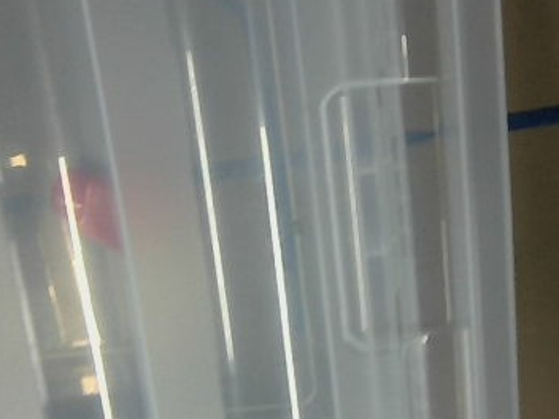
The estimated depth of the point at (x=480, y=149) from the camera is 25.4 centimetres.
The point at (x=528, y=189) appears at a camera distance of 40.1 centimetres.
Measured from the camera, the point at (x=534, y=70) is 38.6 centimetres away.
Measured in 3D, the distance from the point at (x=480, y=149) to the point at (x=528, y=189) is 16.3 centimetres.
The range from the camera to the point at (x=529, y=215) is 40.4 centimetres.
The picture puts the point at (x=535, y=62) at a depth of 38.5 centimetres.
Measured from the camera, the point at (x=512, y=26) is 38.2 centimetres away.
